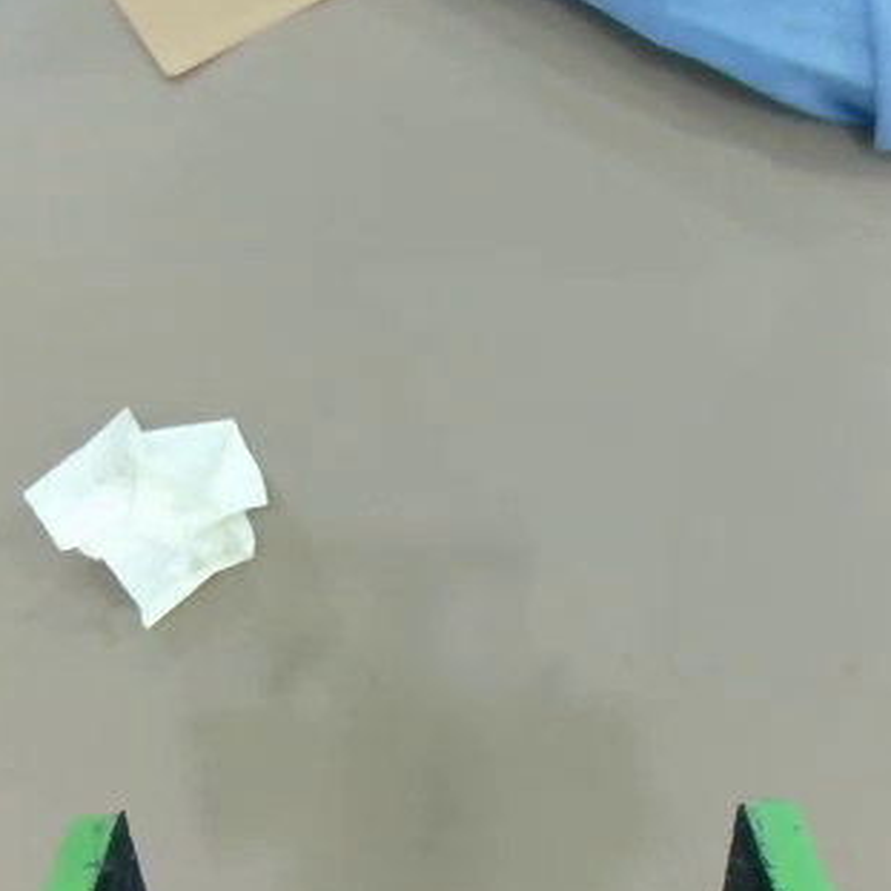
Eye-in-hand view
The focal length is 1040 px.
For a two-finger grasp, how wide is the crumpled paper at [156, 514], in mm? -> About 71 mm, judging by the image.
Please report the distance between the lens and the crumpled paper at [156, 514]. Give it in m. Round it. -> It's 0.37 m away.
